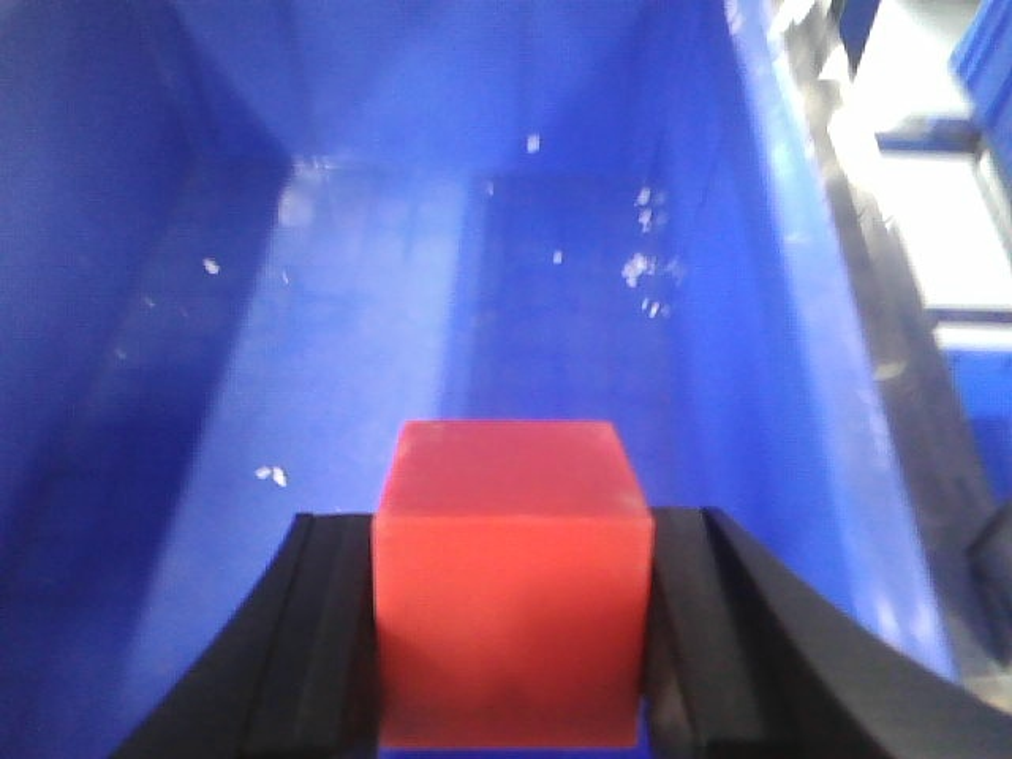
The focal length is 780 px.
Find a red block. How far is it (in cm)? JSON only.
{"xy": [514, 525], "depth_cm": 9.3}
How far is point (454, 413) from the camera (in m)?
0.405
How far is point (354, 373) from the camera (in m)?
0.419
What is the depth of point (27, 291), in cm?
36.1
